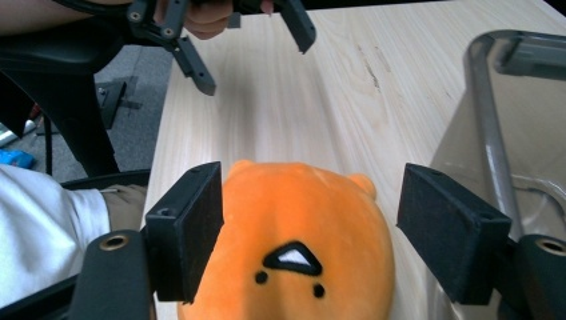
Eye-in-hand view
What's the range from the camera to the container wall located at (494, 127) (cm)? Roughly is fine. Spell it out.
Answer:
Fifteen centimetres
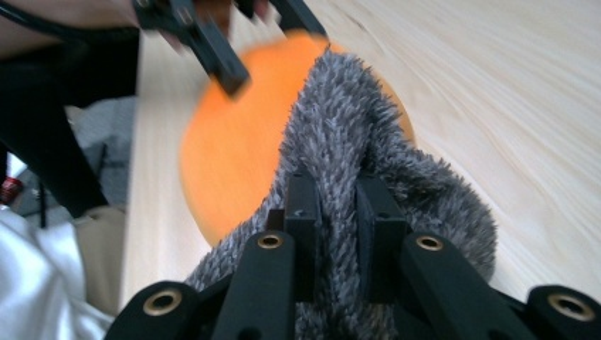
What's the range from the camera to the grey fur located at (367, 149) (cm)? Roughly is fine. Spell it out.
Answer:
Nine centimetres
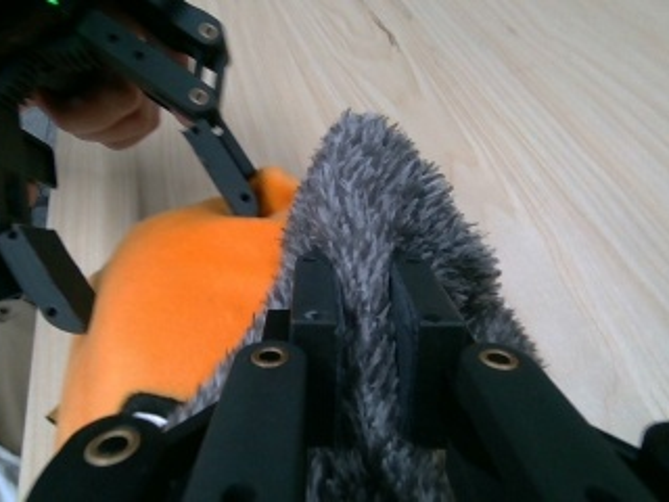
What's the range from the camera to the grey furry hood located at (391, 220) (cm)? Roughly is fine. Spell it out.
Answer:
Nine centimetres
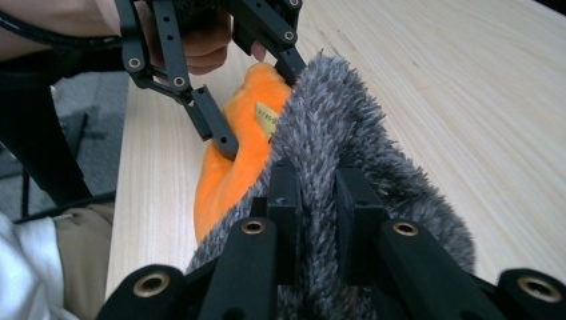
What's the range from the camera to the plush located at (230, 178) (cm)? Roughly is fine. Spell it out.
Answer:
Thirteen centimetres
